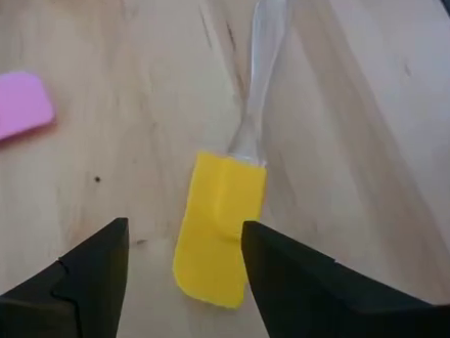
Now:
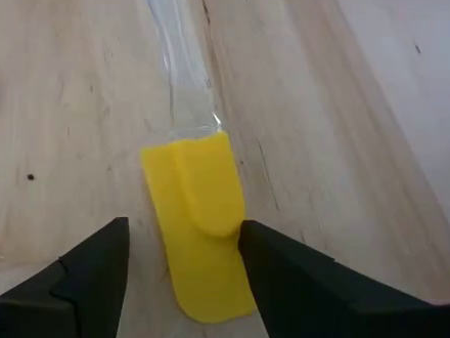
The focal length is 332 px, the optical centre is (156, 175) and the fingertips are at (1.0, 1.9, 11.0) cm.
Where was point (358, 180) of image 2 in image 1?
[361, 184]
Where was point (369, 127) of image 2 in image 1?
[369, 140]
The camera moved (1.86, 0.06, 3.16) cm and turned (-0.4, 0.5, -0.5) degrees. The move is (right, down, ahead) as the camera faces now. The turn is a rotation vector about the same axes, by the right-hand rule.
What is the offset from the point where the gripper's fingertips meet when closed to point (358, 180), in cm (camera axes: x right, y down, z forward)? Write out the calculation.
In image 1: (361, 184)
Lens distortion: small
Without the rotation = (361, 184) rotated by (0.4, -0.5, 0.5) degrees = (357, 183)
Disparity in y = 183 - 180 = 3 px, too small to triangulate
Estimated depth ≈ 11.4 cm
Right of the camera = (x - centre x) × depth / focal length = (358 - 156) × 11.4 / 332 = 6.9 cm
Down from the camera = (y - centre y) × depth / focal length = (180 - 175) × 11.4 / 332 = 0.2 cm
From the fingertips = (right, down, depth) - fingertips = (6.9, 0.2, 11.4) - (1.0, 1.9, 11.0) = (5.9, -1.7, 0.4) cm
Between the fingers? no
